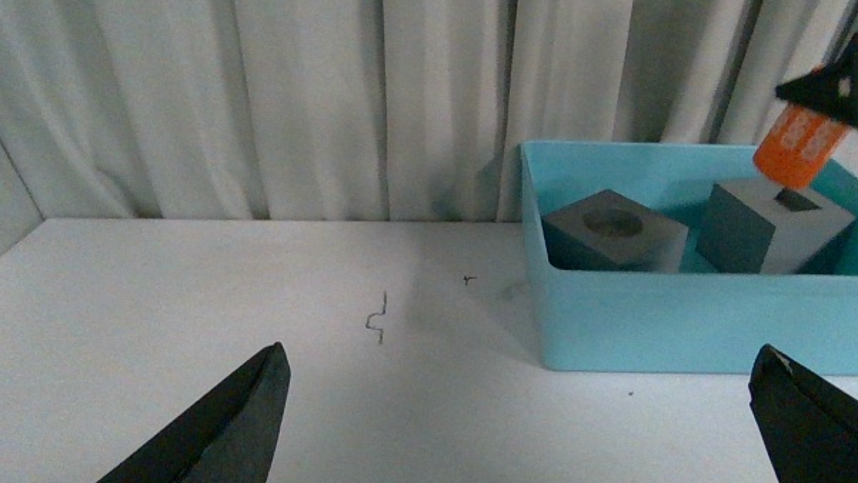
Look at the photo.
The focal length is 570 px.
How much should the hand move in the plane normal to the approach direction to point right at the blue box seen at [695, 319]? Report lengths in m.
right by 0.168 m, down by 0.196 m

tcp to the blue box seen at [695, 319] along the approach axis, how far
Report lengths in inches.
approximately 9.9 in

